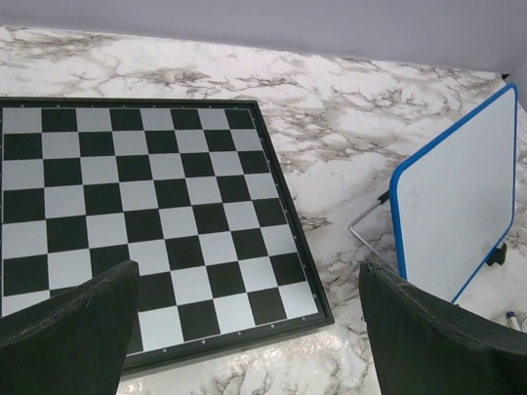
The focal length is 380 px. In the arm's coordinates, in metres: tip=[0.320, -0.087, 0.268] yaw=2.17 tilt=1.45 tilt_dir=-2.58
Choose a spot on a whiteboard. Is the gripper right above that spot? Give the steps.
Whiteboard: at (453, 189)
Spot straight below the gripper: (178, 382)
Error right in the image: about 0.253 m
Error up in the image: about 0.186 m
Image right, in the arm's axes = (cos(yaw), sin(yaw)) = (cos(2.17), sin(2.17)) = (-0.564, 0.826)
Image up, in the arm's axes = (-sin(yaw), cos(yaw)) = (-0.826, -0.564)
Move = error right * image right + error up * image up = 0.253 * (-0.564, 0.826) + 0.186 * (-0.826, -0.564) = (-0.296, 0.104) m
Goal = tip + move = (0.320, -0.087) + (-0.296, 0.104) = (0.024, 0.017) m
Length of the move = sqrt((-0.296)^2 + 0.104^2) = 0.314 m
Lined up (within 0.02 m)? 0.314 >= 0.02, so no
